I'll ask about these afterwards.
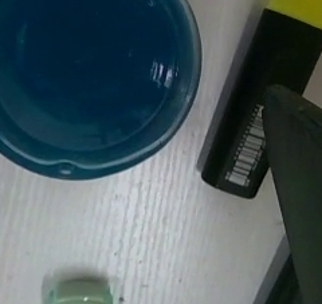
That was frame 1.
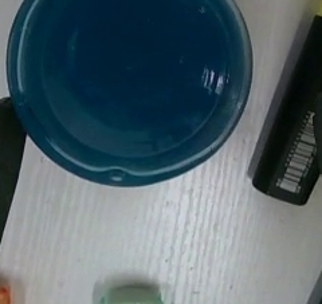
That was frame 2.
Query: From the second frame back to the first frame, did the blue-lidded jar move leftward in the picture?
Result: yes
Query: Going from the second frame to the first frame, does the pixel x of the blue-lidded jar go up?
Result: no
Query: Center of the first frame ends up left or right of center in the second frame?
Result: right
